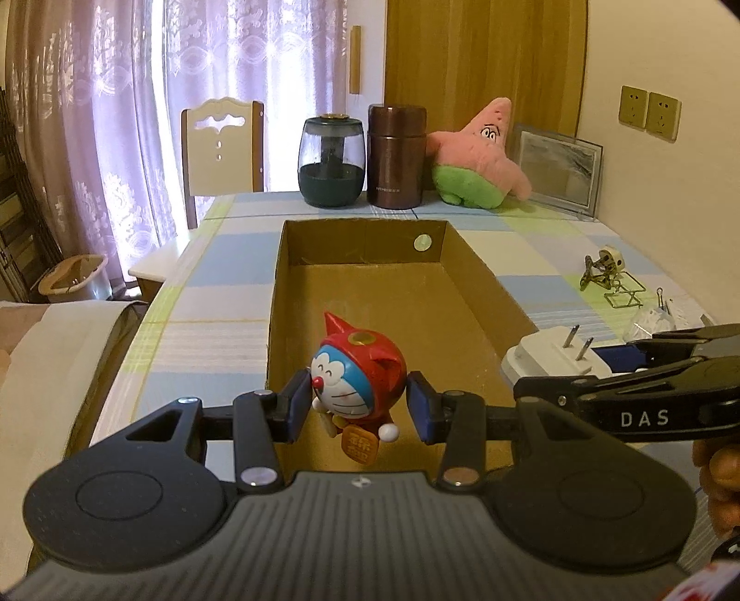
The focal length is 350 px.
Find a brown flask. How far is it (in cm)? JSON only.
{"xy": [397, 155], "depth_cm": 57.8}
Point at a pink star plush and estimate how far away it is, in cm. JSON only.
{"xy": [481, 157], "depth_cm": 57.1}
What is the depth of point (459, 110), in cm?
62.9
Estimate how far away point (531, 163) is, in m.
0.661
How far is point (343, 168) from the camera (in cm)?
59.6
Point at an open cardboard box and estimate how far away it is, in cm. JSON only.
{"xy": [481, 282], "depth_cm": 35.2}
